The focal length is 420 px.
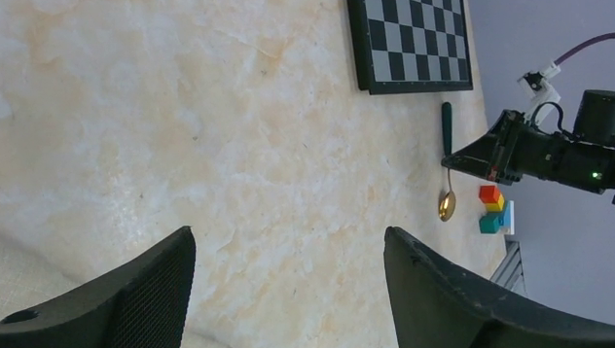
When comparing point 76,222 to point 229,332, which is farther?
point 229,332

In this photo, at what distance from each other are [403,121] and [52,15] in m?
0.43

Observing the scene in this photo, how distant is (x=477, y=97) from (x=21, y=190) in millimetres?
748

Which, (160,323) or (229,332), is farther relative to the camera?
(229,332)

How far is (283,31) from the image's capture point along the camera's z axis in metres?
0.41

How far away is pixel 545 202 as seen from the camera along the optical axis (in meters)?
0.86

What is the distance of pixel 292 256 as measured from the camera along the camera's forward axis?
403mm

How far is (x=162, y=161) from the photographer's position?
306 millimetres

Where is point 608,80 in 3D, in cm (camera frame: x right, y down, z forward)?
(51.0, -15.9, 73.1)

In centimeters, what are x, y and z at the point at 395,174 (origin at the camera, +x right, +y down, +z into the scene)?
(11.4, 0.1, 55.5)

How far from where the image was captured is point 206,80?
0.34 metres

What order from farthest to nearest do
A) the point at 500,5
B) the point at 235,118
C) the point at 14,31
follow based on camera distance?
1. the point at 500,5
2. the point at 235,118
3. the point at 14,31

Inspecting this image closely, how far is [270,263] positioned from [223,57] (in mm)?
186

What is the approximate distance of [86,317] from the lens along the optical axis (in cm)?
7.0

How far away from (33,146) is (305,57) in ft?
0.88

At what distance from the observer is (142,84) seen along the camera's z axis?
0.30 m

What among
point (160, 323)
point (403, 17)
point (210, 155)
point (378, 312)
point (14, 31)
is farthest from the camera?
point (403, 17)

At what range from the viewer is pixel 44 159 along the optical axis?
0.25 meters

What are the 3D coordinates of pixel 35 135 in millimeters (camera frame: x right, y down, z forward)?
(-163, -23, 244)

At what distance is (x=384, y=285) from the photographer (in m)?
0.52

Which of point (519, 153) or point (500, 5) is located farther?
point (500, 5)

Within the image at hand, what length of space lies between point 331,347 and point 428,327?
36.8cm

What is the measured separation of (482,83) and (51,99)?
0.80 meters
